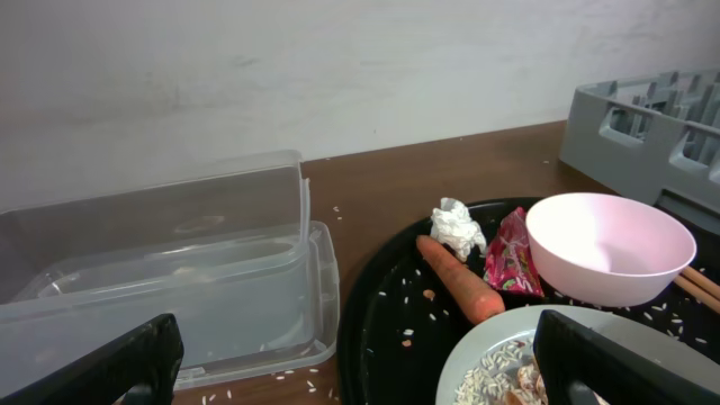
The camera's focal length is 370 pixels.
Which way should a virtual pan shift the view, right or left, so that the carrot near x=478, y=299 drifts toward the edge?
A: left
B: right
-> A
In the camera's view, shifting the gripper which way, right or left, would narrow the sideways gap to the carrot?
A: left
B: right
-> B
